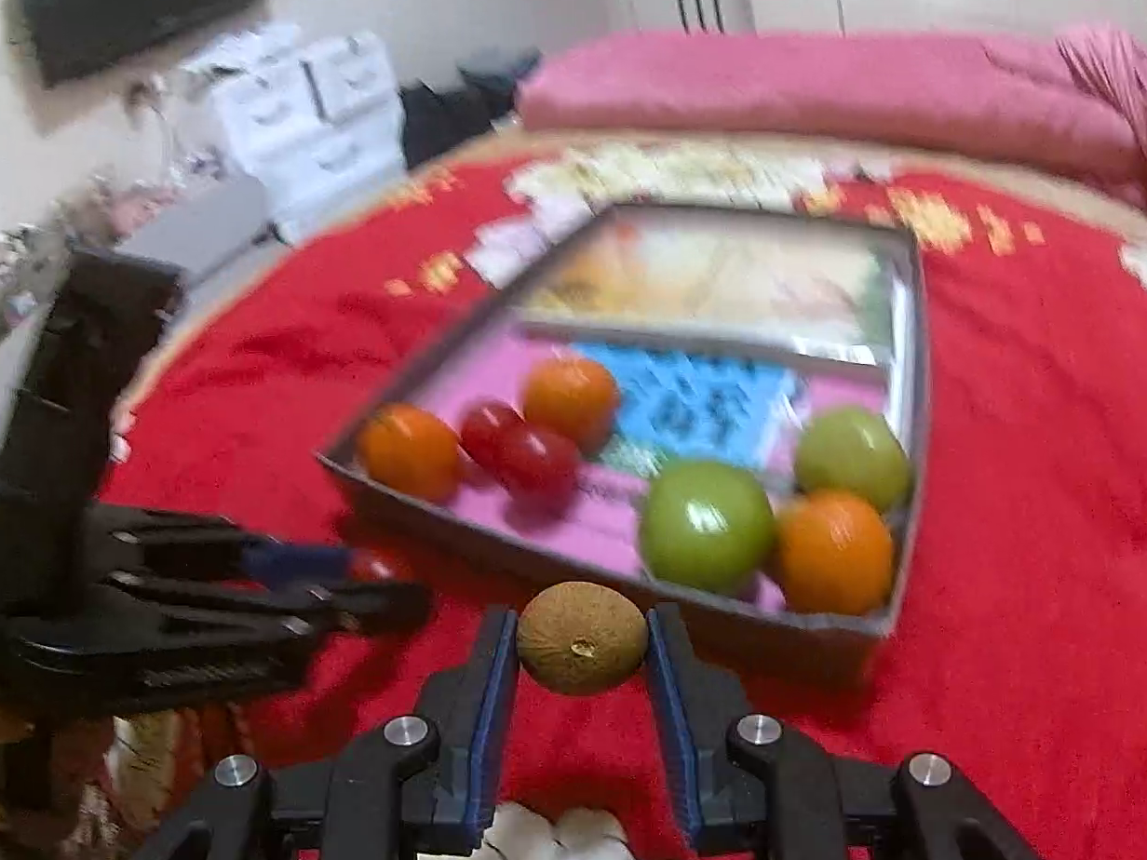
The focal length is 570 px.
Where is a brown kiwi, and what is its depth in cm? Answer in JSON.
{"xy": [583, 635], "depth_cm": 11.0}
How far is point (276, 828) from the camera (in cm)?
6.0
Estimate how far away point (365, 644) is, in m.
0.196
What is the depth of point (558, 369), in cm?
23.1
